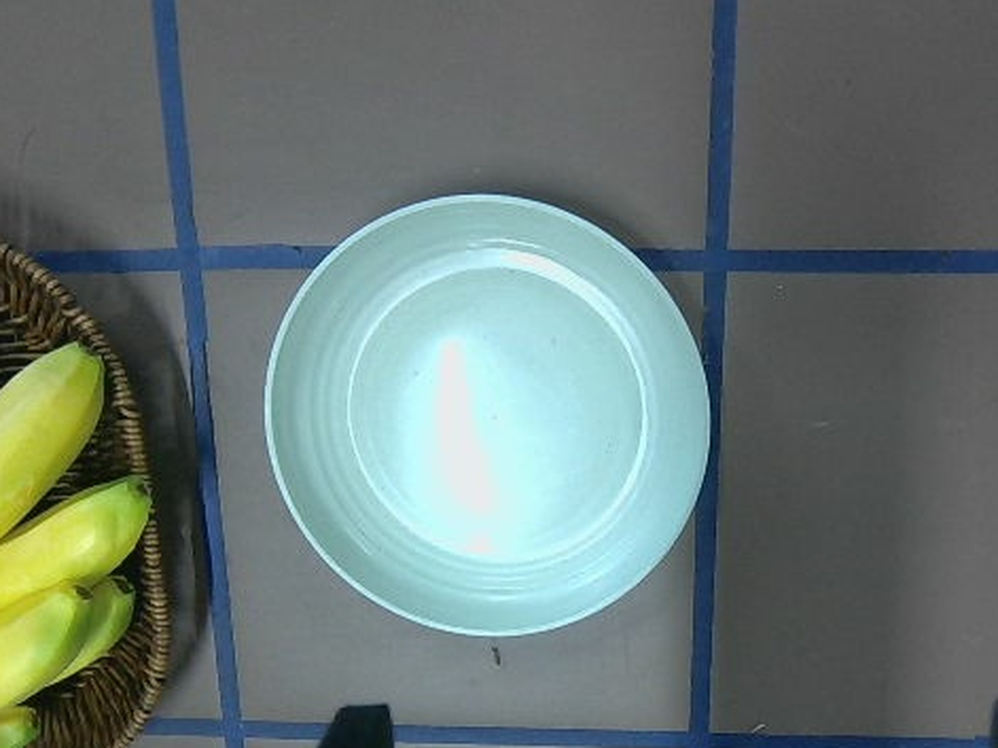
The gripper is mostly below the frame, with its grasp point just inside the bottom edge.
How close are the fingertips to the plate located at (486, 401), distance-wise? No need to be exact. Approx. 31 centimetres
